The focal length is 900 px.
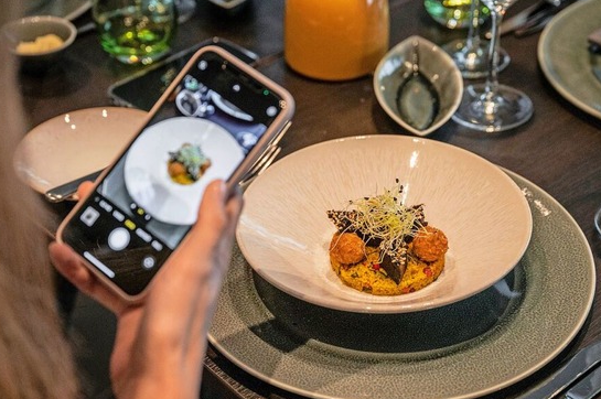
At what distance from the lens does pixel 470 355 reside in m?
0.75

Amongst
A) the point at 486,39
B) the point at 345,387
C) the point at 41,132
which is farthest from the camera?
the point at 486,39

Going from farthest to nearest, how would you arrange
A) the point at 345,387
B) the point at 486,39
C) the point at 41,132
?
the point at 486,39
the point at 41,132
the point at 345,387

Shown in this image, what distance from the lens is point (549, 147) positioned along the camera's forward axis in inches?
40.8

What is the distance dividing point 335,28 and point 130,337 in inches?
20.8

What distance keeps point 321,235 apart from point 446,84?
33 centimetres

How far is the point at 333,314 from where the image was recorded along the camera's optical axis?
2.64 ft

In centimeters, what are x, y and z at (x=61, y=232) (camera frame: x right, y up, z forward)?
(-21, -3, 80)

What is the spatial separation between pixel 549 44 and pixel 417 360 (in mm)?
611

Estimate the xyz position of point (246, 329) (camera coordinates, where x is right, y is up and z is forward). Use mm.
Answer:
(-47, -113, 786)

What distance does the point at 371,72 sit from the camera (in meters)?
1.17

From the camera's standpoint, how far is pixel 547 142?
1.04 meters

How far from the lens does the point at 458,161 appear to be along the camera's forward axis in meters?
0.92

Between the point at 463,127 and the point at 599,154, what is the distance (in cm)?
16

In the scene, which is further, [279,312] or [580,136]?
[580,136]

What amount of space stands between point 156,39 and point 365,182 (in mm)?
443

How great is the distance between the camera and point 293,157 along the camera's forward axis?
3.04 feet

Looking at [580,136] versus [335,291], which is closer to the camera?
[335,291]

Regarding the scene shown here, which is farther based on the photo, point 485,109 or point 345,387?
point 485,109

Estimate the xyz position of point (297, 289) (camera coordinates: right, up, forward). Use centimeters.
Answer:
(0, -8, 77)

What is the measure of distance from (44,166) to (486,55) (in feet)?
1.96

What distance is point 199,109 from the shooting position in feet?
2.71

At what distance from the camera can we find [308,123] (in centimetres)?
108
